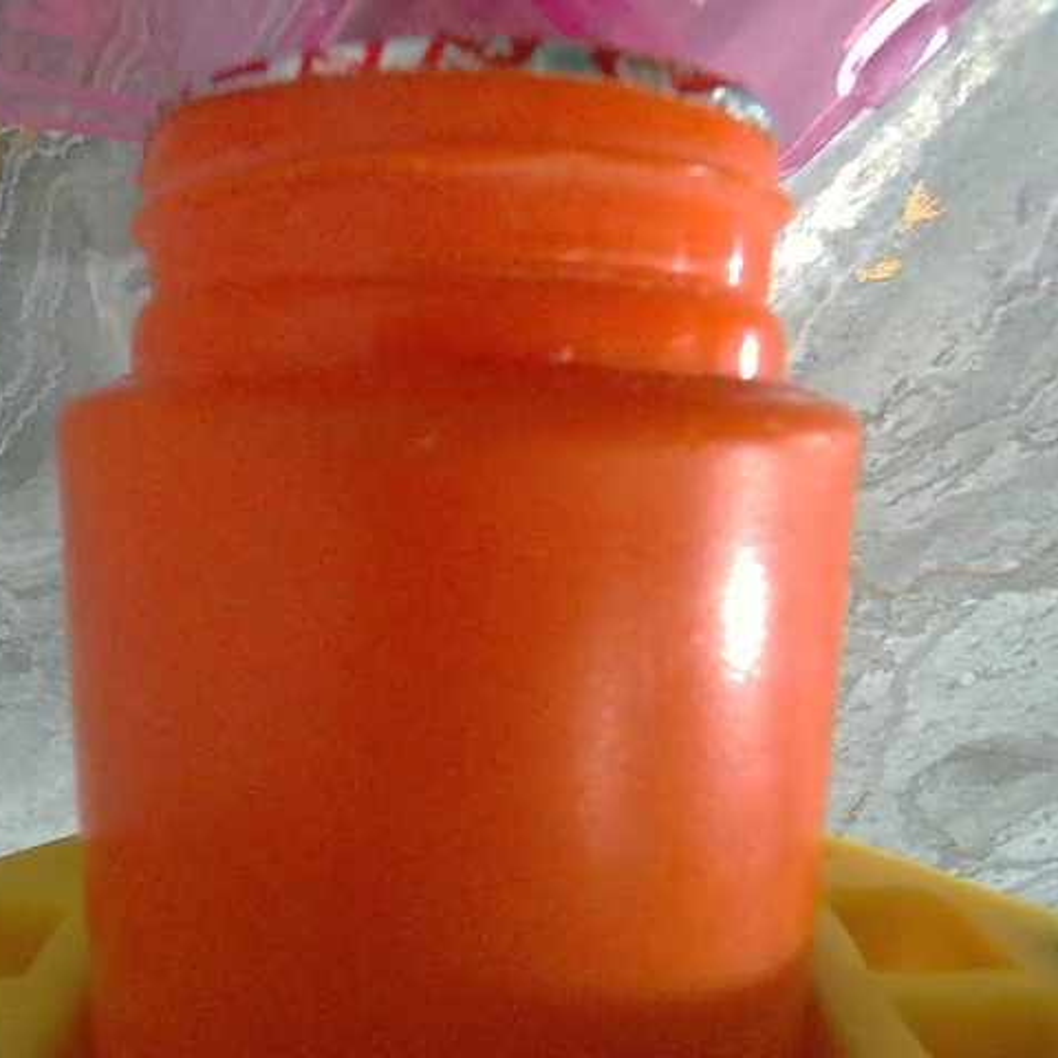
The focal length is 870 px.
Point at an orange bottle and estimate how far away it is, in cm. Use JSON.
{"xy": [457, 494], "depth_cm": 5.0}
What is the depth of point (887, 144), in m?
0.093
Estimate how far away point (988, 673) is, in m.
0.140
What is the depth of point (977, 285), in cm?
10.2
